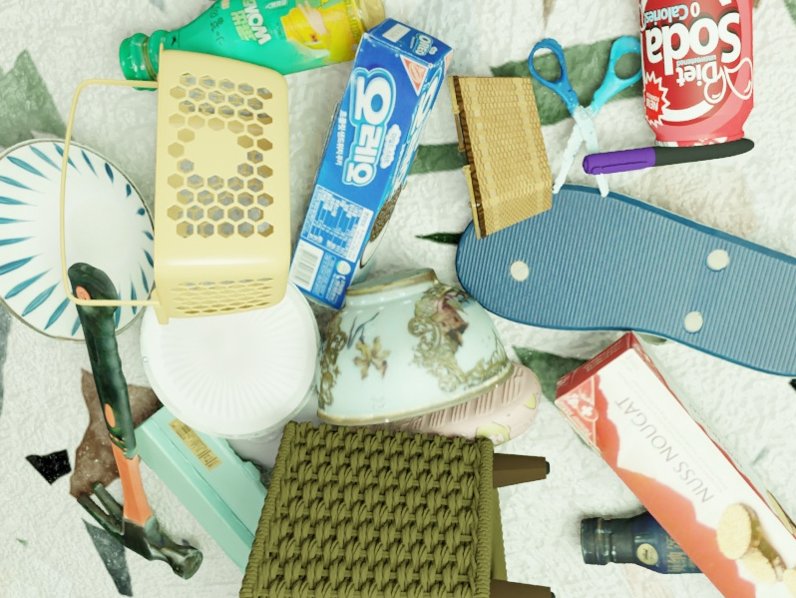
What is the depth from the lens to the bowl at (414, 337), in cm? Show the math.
Opposite edges: (318, 365), (512, 363)
Physical span across the line of sight ≈ 15.2 cm
Apparent span = √((512 − 318)² + (365 − 363)²) = 194 px
Focal length ≈ 920 px
Distance from the camera = focal length × physical span ÷ apparent span = 920 × 15.2 ÷ 194 = 72.1 cm
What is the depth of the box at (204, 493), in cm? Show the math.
Opposite edges: (139, 425), (251, 549)
Physical span across the line of sight ≈ 15.4 cm
Apparent span = √((251 − 139)² + (549 − 425)²) = 167 px
Distance from the camera = focal length × physical span ÷ apparent span = 920 × 15.4 ÷ 167 = 84.8 cm
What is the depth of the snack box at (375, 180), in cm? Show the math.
Opposite edges: (414, 27), (313, 300)
Physical span across the line of sight ≈ 22.5 cm
Apparent span = √((414 − 313)² + (300 − 27)²) = 291 px
Distance from the camera = focal length × physical span ÷ apparent span = 920 × 22.5 ÷ 291 = 71.1 cm
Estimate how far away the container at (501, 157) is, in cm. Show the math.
Opposite edges: (485, 76), (515, 224)
Physical span across the line of sight ≈ 11.2 cm
Apparent span = √((515 − 485)² + (224 − 76)²) = 151 px
Distance from the camera = focal length × physical span ÷ apparent span = 920 × 11.2 ÷ 151 = 68.2 cm
